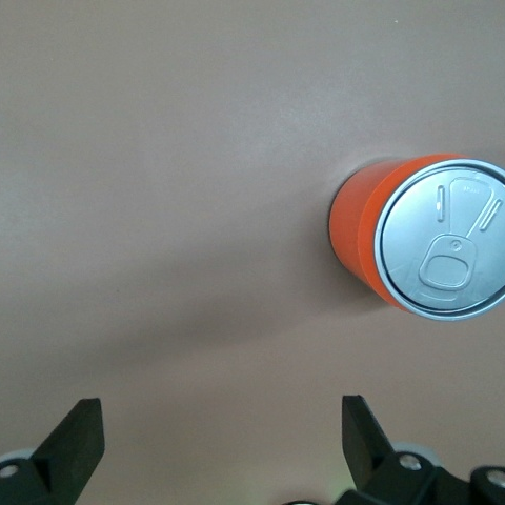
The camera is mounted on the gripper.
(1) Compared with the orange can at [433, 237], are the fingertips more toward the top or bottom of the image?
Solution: bottom
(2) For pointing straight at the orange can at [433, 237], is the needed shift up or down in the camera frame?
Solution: up
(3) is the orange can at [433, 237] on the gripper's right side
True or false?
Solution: true
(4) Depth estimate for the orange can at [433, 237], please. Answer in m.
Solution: 0.41 meters
